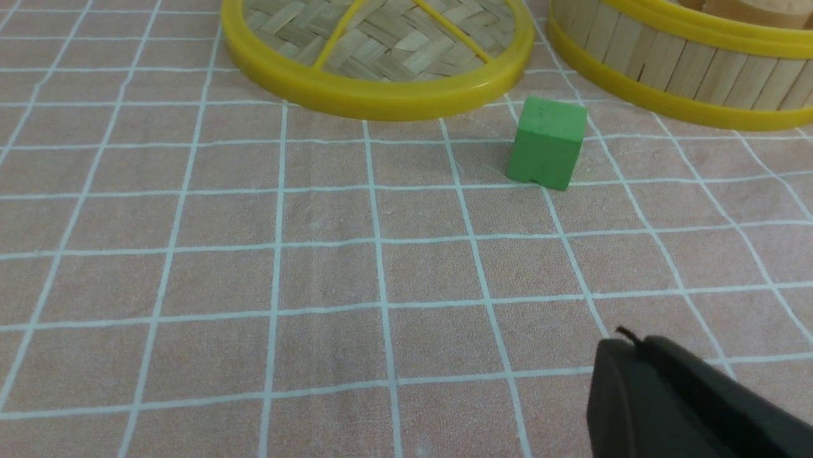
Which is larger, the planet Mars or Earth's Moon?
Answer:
Mars is larger than Earth's Moon.
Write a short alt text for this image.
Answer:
A small green block sits on a checked surface near two woven containers with yellow rims.
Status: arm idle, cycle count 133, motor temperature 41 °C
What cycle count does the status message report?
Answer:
133
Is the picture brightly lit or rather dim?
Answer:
Rather dim
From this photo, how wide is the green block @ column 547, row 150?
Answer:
I'd put it at 1.4 inches.
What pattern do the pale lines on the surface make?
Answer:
A grid of squares
